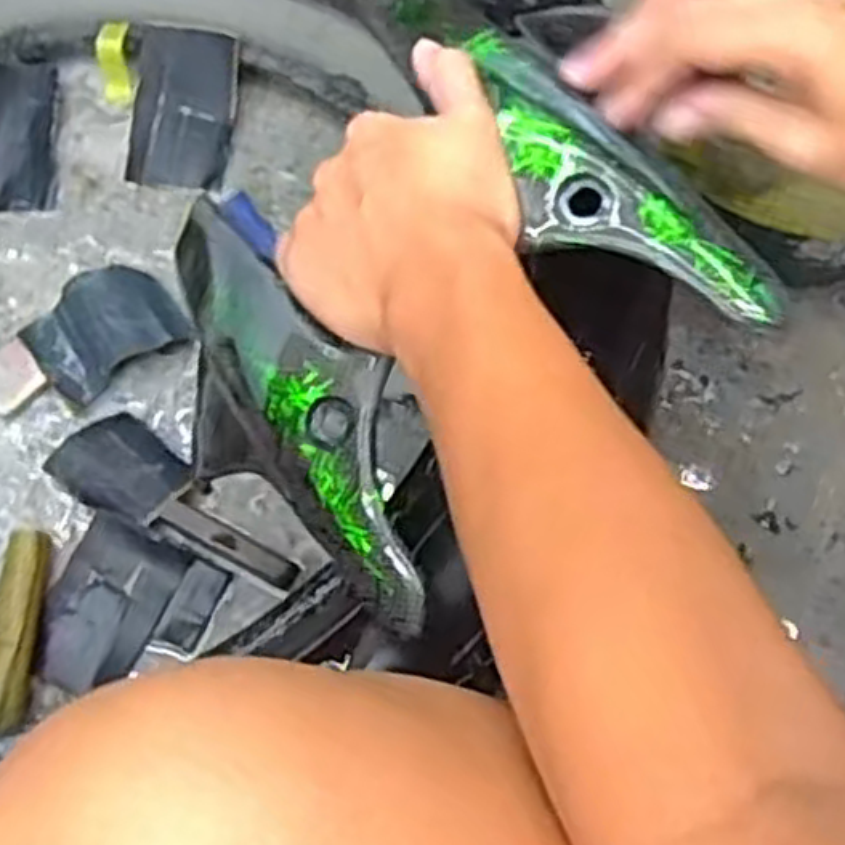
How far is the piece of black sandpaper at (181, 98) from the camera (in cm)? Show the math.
Edges: (191, 29), (176, 188)
Actual span ≈ 11.7 cm
Span in pixels = √((191 - 176)² + (188 - 29)²) = 160 px
Focal length ≈ 1090 px
Distance = focal length · actual span / span in pixels = 1090 · 11.7 / 160 = 79.7 cm
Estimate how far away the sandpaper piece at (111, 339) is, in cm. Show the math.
Edges: (40, 369), (167, 289)
Actual span ≈ 10.2 cm
Span in pixels = √((167 - 40)² + (369 - 289)²) = 150 px
Distance = focal length · actual span / span in pixels = 1090 · 10.2 / 150 = 74.1 cm
